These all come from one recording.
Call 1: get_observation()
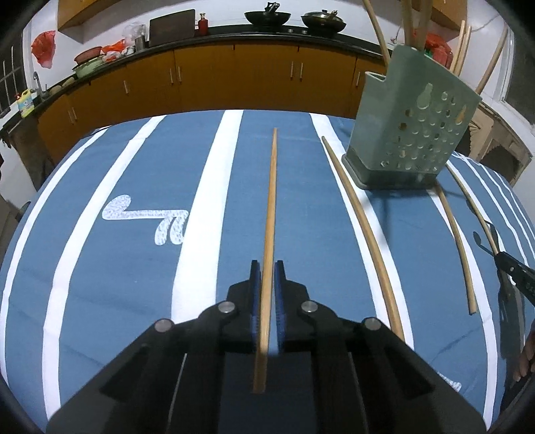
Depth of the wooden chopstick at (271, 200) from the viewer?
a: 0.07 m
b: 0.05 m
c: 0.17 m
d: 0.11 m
c
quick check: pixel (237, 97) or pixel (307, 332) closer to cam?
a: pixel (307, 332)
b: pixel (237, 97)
a
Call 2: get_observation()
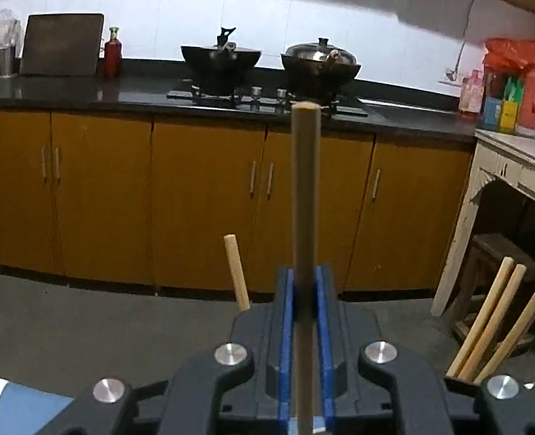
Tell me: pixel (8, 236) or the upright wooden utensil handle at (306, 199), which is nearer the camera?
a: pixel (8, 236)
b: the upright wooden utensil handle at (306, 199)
b
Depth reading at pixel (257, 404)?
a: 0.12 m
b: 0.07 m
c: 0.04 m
b
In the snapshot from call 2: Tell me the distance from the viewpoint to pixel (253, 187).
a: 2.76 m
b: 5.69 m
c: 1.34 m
c
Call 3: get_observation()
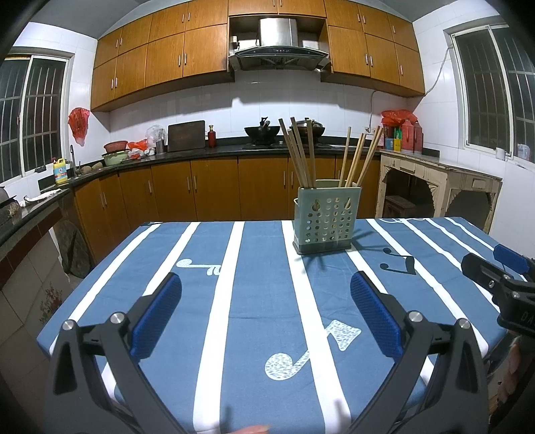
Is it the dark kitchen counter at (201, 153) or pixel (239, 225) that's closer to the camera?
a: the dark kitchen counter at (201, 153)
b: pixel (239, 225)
b
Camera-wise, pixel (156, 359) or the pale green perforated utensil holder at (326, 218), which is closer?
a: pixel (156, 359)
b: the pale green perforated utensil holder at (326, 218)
a
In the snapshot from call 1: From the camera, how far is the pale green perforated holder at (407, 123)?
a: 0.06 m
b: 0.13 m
b
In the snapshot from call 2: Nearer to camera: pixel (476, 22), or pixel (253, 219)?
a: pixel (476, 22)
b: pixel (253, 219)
b
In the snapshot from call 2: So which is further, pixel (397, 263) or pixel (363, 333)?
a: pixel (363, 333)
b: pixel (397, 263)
b
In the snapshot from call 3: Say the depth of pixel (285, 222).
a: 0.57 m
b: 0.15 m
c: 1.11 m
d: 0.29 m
a
